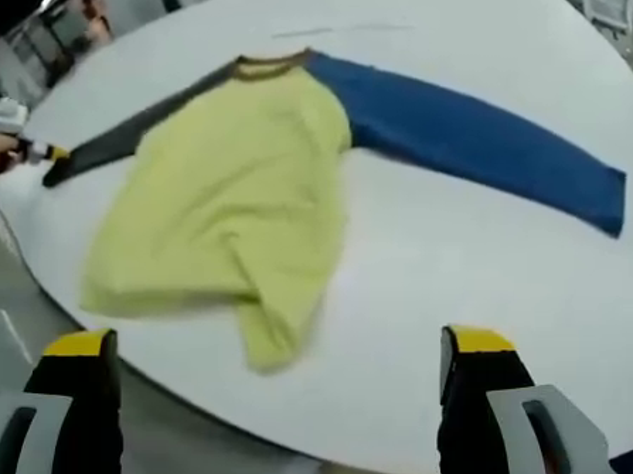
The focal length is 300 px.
Compared with point (315, 439), is point (411, 14) farther from the camera? True or false?
=> True
Depth to point (445, 128), please.
=> 26.4cm
depth of point (417, 299)
=> 20.0cm
Distance from point (315, 439) to point (104, 313)?
=> 23.7cm
